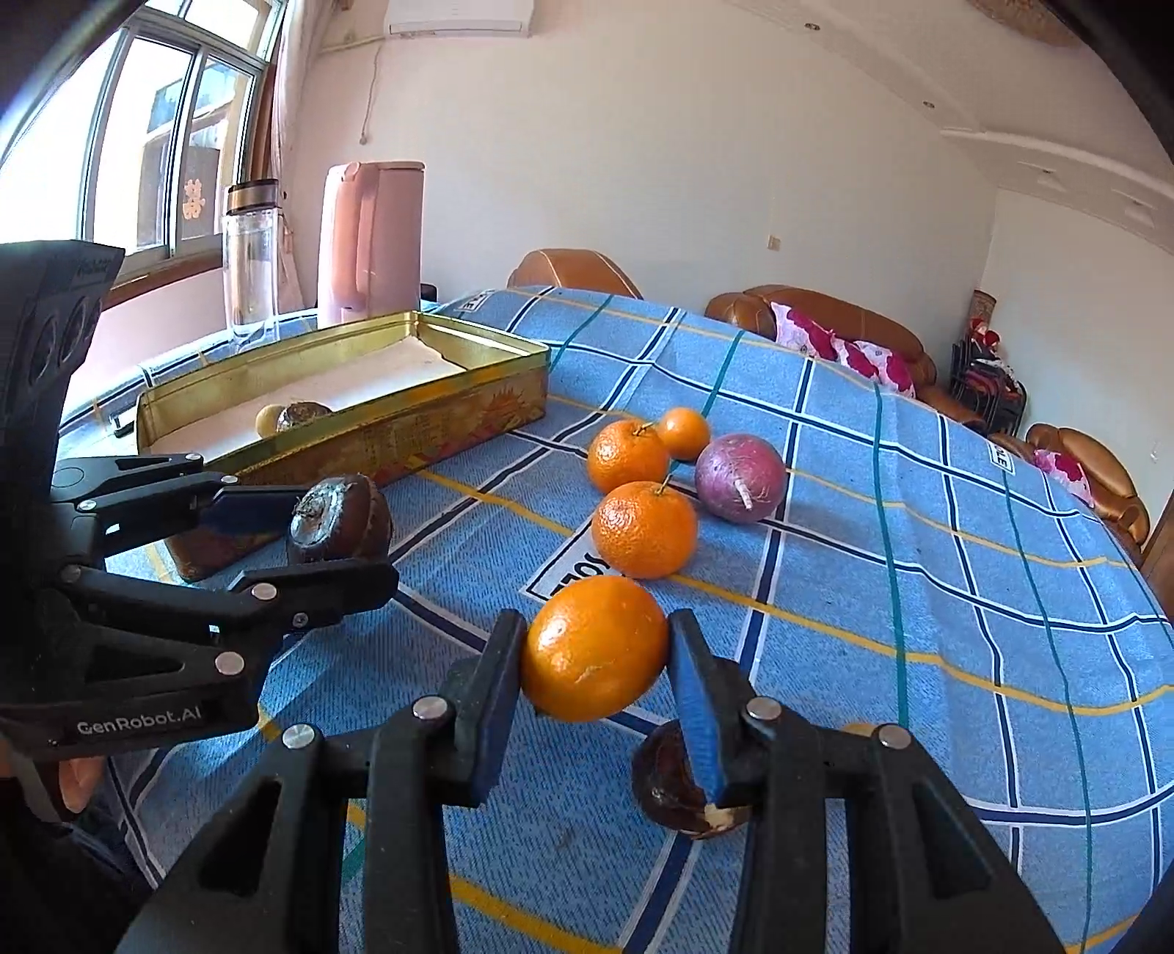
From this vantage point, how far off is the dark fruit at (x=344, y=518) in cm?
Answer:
12.6cm
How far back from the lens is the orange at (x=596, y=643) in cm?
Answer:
10.1cm
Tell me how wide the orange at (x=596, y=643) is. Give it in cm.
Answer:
4.0cm
